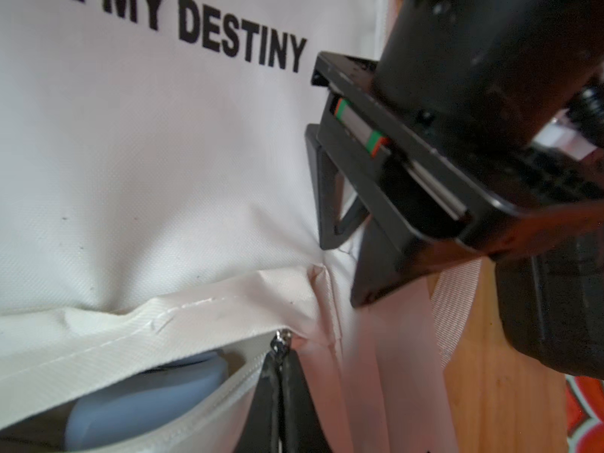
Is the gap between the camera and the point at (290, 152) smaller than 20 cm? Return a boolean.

True

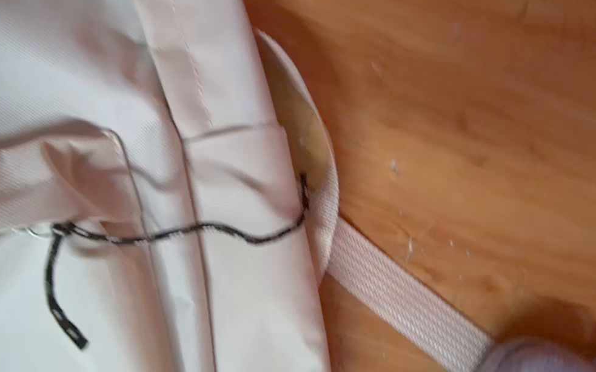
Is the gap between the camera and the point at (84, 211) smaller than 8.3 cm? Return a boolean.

False

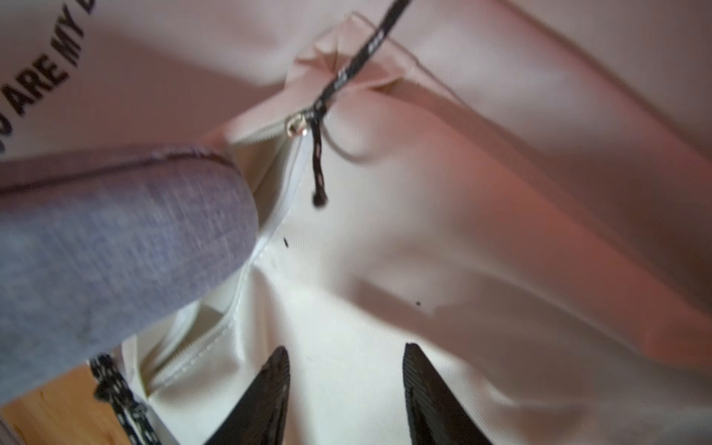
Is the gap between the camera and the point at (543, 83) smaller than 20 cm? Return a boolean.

True

